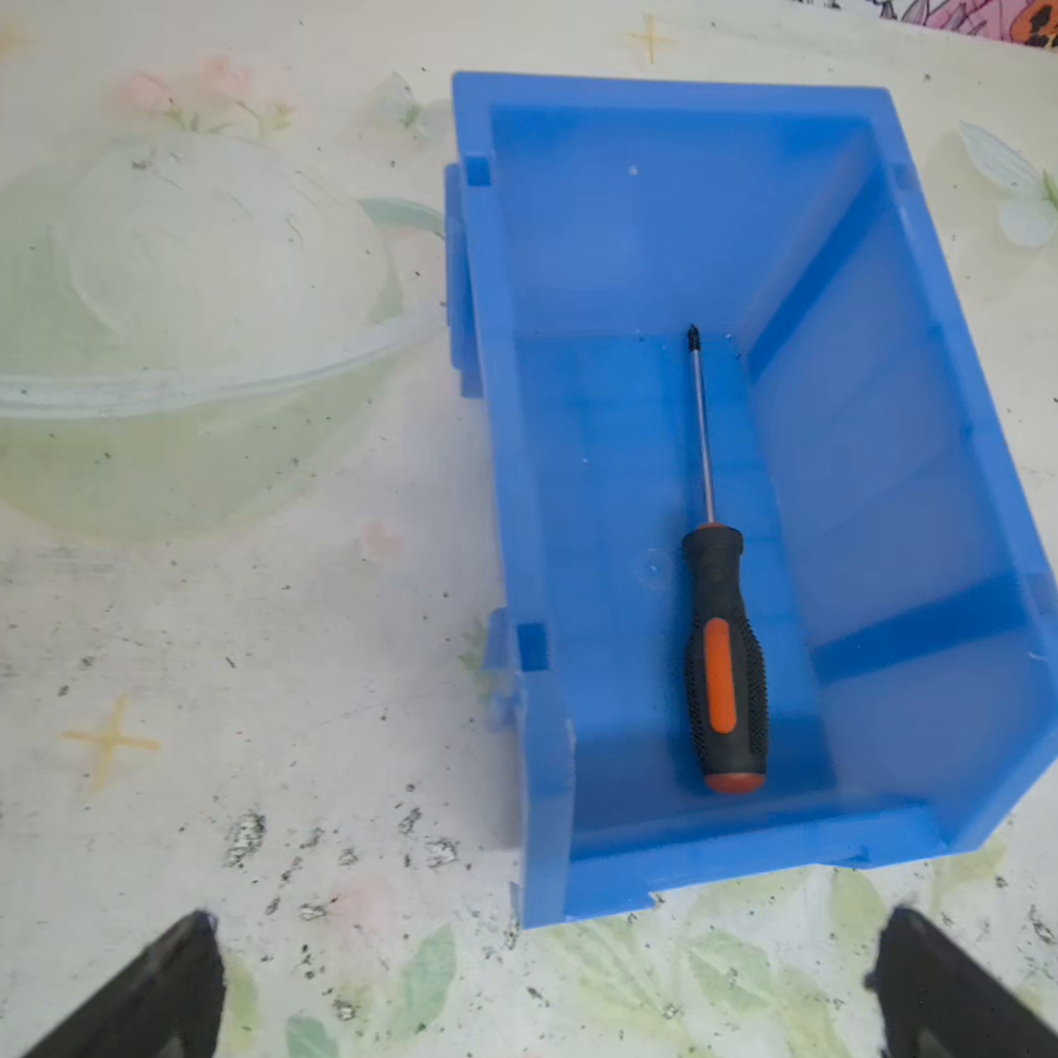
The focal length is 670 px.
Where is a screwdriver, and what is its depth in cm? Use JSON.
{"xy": [726, 684], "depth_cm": 24.8}
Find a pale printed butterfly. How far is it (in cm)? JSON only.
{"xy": [1057, 196], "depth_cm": 39.8}
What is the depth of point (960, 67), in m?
0.418
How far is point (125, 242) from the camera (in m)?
0.299
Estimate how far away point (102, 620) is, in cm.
25.3
